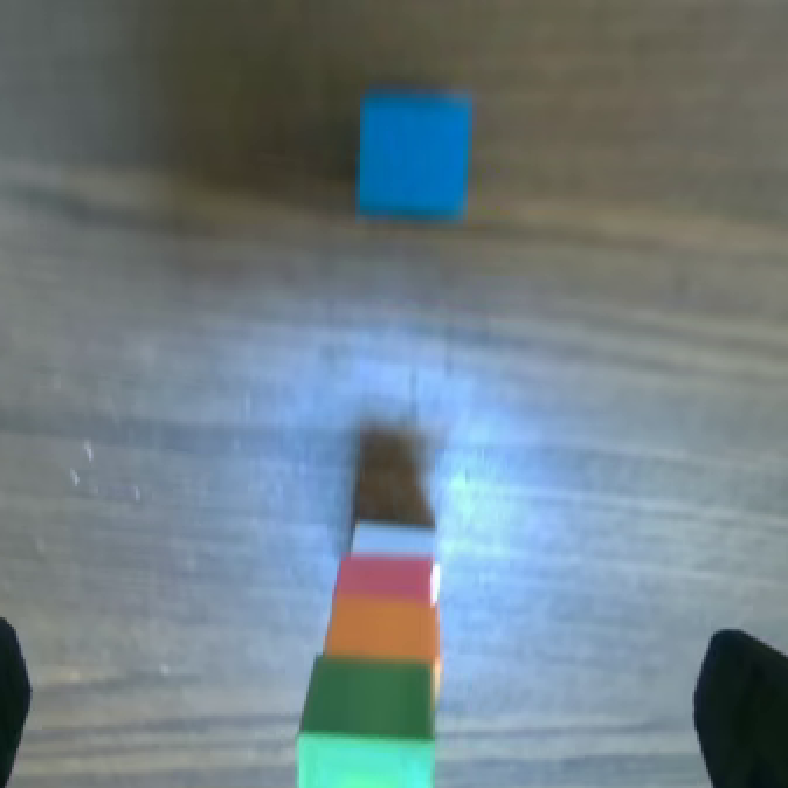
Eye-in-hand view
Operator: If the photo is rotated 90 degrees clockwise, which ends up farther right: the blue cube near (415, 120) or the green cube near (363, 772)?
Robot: The blue cube.
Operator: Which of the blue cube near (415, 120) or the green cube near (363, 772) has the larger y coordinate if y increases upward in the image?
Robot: The blue cube.
